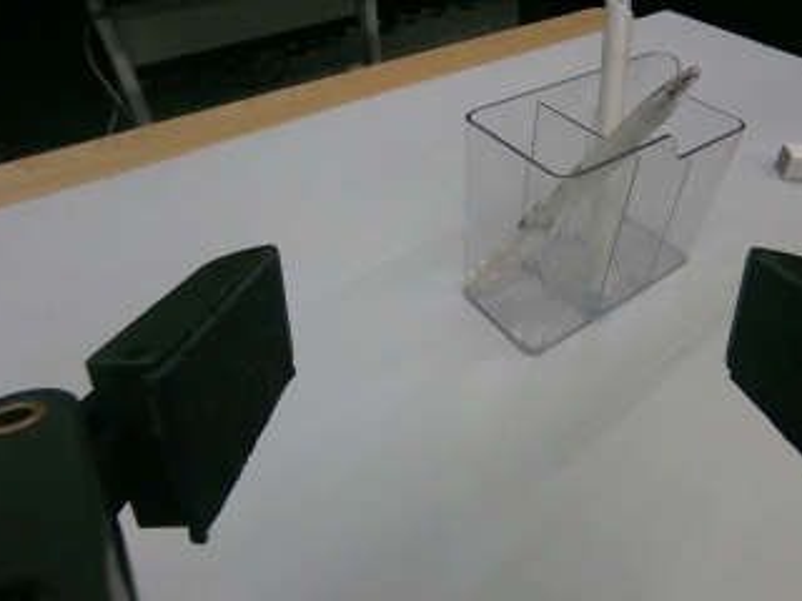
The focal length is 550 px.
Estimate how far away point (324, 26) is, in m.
2.114
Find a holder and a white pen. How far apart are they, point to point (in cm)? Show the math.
Holder: at (572, 281), depth ≈ 24.3 cm
White pen: at (535, 231), depth ≈ 22.0 cm
Difference in the image plane ≈ 2.7 cm
Depth difference = 24.3 - 22.0 = 2.3 cm
Straight-line distance = √(difference in the image plane² + depth difference²) = √(2.7² + 2.3²) = 3.5 cm
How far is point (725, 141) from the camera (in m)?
0.252
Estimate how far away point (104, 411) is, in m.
0.065
